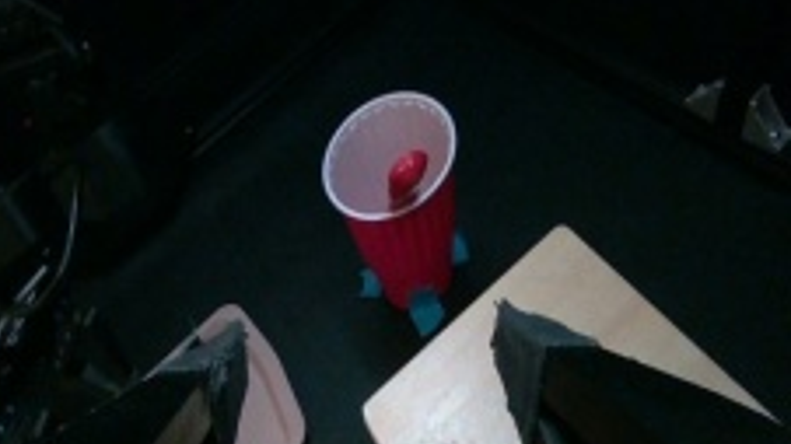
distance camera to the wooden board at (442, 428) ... 283 mm
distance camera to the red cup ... 394 mm
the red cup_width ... 89 mm
